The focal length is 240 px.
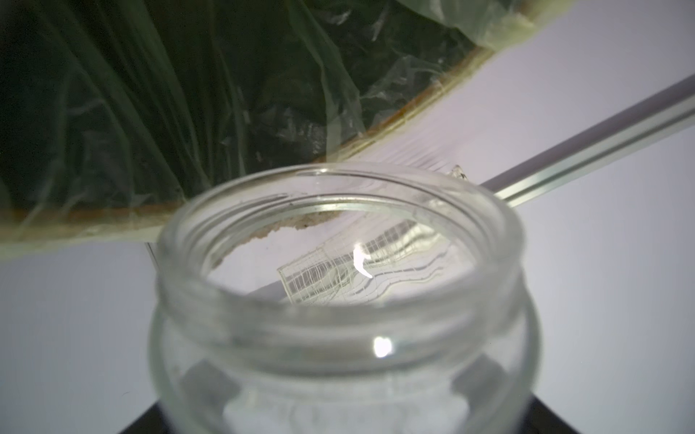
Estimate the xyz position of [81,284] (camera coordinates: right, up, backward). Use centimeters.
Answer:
(-51.4, -13.1, -47.9)

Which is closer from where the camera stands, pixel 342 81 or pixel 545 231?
pixel 342 81

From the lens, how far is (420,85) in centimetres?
16.4

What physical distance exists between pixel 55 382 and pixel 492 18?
72.8 cm

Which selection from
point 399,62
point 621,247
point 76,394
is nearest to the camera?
point 399,62

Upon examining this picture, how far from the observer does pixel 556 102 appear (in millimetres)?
359

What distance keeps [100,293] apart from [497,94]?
818 millimetres

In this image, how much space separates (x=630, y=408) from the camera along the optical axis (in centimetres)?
34.4

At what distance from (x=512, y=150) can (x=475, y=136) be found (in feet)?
0.186

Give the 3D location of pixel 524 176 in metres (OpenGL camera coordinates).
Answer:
(0.270, 0.051, -0.362)

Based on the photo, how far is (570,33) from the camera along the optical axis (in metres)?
0.348

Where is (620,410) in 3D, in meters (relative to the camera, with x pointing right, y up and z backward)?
(0.395, -0.263, -0.347)

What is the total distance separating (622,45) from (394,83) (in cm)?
40.1

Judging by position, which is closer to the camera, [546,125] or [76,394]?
[546,125]

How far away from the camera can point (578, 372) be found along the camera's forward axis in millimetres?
357

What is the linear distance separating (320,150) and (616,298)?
460 mm

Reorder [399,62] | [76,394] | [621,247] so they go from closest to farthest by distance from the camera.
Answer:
1. [399,62]
2. [621,247]
3. [76,394]

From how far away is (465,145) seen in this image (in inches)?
15.97

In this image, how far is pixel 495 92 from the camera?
389 mm

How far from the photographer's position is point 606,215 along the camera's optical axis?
1.104 feet

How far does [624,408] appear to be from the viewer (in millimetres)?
346

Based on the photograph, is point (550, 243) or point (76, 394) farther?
point (76, 394)

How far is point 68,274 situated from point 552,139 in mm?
873
